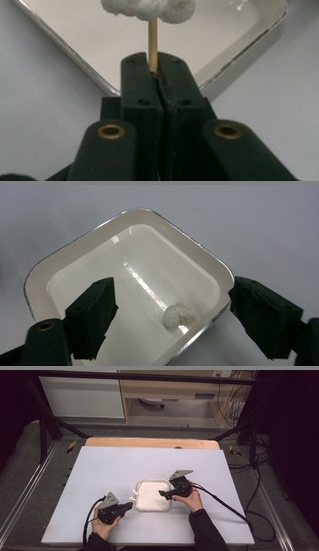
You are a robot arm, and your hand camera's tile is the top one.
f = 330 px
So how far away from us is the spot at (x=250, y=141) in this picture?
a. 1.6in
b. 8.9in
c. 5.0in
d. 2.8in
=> d. 2.8in
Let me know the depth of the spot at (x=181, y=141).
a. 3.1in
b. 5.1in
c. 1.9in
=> a. 3.1in
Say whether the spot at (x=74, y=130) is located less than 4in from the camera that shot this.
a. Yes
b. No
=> b. No
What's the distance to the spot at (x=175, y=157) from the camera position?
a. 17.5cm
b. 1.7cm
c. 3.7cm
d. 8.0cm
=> d. 8.0cm
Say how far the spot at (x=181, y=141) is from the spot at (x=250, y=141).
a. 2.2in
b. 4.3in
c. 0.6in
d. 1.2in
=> c. 0.6in
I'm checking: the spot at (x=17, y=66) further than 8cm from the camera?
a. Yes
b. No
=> a. Yes
